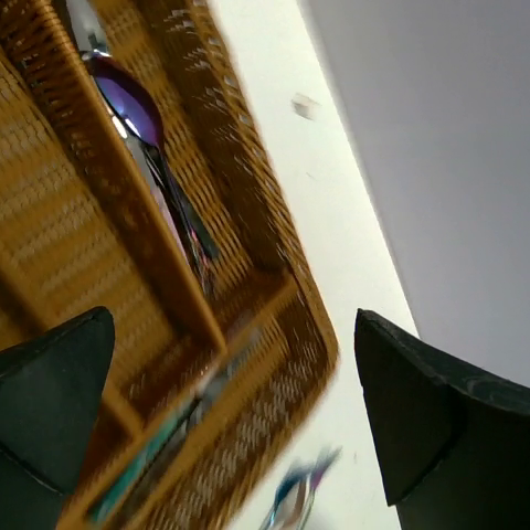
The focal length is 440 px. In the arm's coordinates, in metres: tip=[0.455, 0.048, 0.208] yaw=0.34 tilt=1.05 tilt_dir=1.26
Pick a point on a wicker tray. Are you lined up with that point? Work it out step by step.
Wicker tray: pixel (33, 225)
Where the gripper would land if it went straight down: (35, 270)
Error right in the picture ≈ 0.000 m
Error up in the picture ≈ 0.029 m
Picture right, in the arm's axes = (cos(yaw), sin(yaw)) = (cos(0.34), sin(0.34)) = (0.943, 0.333)
Picture up, in the arm's axes = (-sin(yaw), cos(yaw)) = (-0.333, 0.943)
Move = error right × picture right + error up × picture up = 0.000 × (0.943, 0.333) + 0.029 × (-0.333, 0.943) = (-0.010, 0.027) m
New position = tip + move = (0.455, 0.048) + (-0.010, 0.027) = (0.445, 0.075) m
Length of the move = √((-0.010)² + 0.027²) = 0.029 m
Lined up (within 0.02 m)? 0.029 ≥ 0.02, so no
